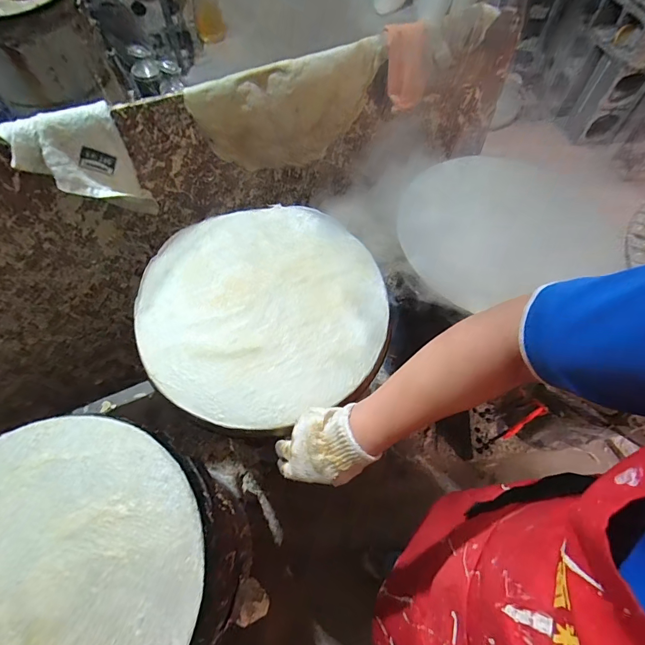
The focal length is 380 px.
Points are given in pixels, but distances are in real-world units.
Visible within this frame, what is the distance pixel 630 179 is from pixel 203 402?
2.753m

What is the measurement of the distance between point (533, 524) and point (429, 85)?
872 millimetres

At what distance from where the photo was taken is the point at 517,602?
0.354 metres

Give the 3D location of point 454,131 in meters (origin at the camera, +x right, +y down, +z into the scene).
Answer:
(0.347, -0.501, 1.003)

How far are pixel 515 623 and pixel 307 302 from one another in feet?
1.447

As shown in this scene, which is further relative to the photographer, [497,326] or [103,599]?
[103,599]

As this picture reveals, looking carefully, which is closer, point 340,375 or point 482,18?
point 340,375

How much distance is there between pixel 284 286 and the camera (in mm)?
612

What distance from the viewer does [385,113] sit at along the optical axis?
0.849 meters

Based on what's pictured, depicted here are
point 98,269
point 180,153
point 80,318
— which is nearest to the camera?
point 180,153

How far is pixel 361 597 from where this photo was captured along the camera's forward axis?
1.170 meters

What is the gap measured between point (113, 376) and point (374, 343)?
3.569 ft

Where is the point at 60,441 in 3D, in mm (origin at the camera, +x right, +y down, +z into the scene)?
(-354, 161, 517)

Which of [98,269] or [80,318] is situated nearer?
[98,269]

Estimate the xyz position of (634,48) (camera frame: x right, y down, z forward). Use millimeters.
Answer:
(1591, -1395, 1952)

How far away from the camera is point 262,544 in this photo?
4.030ft

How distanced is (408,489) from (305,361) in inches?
35.16

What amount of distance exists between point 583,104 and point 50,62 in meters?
2.620

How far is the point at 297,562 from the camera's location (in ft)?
3.982

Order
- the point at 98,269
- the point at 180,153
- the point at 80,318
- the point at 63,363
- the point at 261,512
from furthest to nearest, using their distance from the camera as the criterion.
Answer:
1. the point at 261,512
2. the point at 63,363
3. the point at 80,318
4. the point at 98,269
5. the point at 180,153

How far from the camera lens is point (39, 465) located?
0.500m

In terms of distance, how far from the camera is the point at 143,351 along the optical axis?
1.856ft

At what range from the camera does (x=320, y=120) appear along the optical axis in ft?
2.579
